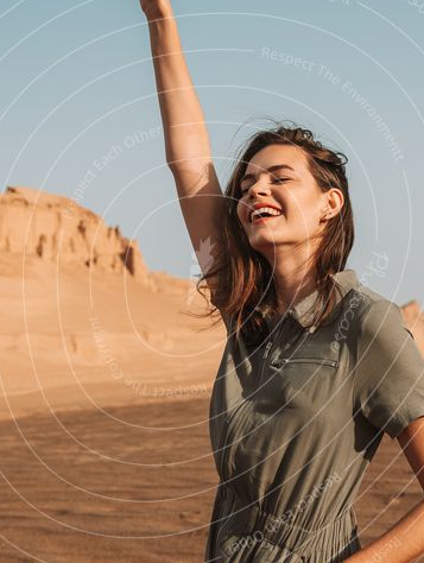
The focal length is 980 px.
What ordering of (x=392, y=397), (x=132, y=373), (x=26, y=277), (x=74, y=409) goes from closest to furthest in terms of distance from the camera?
(x=392, y=397) → (x=74, y=409) → (x=132, y=373) → (x=26, y=277)

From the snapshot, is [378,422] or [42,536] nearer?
[378,422]

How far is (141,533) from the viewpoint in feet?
24.0

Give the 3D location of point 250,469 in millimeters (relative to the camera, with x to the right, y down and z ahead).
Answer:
(83, 409, 2133)

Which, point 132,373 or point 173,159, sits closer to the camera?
point 173,159

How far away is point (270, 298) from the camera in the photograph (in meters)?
2.44

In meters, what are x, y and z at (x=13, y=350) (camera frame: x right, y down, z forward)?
(-8.28, 2.90, 40.94)

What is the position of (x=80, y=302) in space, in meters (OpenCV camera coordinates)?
(-10.20, 1.61, 76.05)

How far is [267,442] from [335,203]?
2.11 feet

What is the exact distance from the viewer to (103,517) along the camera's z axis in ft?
26.2

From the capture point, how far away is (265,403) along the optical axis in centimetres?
217

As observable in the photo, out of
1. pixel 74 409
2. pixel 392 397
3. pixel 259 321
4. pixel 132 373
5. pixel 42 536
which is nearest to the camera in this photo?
pixel 392 397

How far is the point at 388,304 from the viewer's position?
2.14m

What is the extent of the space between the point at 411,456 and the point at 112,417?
13774mm

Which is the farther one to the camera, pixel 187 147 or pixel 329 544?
pixel 187 147

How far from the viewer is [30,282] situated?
78.0 meters

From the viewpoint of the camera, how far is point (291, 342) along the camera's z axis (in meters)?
2.25

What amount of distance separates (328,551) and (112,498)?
6.71 metres

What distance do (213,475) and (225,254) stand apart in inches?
266

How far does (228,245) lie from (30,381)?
30361 mm

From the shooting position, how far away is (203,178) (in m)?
2.69

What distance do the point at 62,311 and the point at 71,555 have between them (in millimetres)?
63731

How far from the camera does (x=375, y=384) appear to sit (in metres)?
2.05
